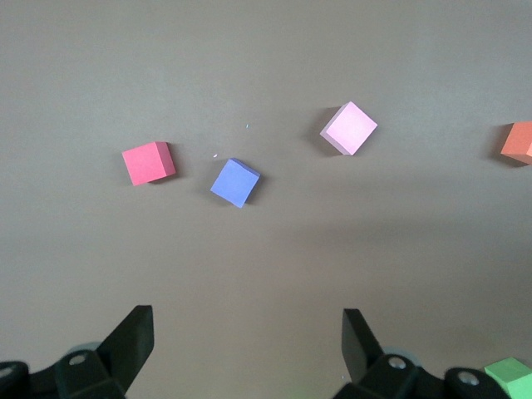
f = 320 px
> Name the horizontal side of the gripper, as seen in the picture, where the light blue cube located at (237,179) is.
left
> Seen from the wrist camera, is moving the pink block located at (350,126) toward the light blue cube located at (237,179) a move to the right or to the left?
left
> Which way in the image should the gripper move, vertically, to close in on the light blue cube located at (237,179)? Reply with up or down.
up
